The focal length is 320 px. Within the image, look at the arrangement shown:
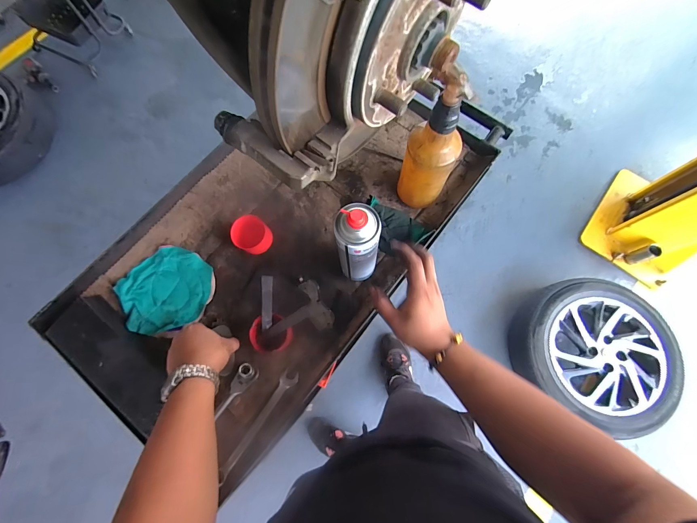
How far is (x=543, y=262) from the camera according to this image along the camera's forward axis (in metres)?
1.462

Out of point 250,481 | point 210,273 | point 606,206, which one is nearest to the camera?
point 210,273

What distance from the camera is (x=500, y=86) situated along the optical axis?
5.633 feet

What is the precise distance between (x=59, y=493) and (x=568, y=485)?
179.1cm

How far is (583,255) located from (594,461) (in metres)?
1.455

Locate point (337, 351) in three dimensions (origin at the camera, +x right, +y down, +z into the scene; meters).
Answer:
(-0.019, 0.154, 0.555)

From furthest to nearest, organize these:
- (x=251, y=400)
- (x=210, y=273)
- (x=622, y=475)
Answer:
(x=210, y=273), (x=251, y=400), (x=622, y=475)

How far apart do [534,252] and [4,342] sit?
2230mm

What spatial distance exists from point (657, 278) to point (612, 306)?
1.185 ft

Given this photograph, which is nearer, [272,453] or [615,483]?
[615,483]

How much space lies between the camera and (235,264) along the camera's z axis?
2.090ft

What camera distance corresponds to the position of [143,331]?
1.916 feet

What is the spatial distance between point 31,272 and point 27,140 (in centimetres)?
59.7

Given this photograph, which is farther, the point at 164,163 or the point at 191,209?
the point at 164,163

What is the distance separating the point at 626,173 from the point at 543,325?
976 mm

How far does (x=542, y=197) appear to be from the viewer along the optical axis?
5.073ft

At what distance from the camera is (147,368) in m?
0.545

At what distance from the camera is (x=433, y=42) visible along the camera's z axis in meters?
0.230

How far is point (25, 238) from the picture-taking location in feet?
4.794

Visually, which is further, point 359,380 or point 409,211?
point 359,380

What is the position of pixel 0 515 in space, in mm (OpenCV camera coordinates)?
(-1235, 901, 1147)

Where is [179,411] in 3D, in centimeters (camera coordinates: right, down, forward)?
(-20.4, 18.0, 38.8)

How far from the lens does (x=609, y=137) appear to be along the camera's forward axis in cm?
166.5
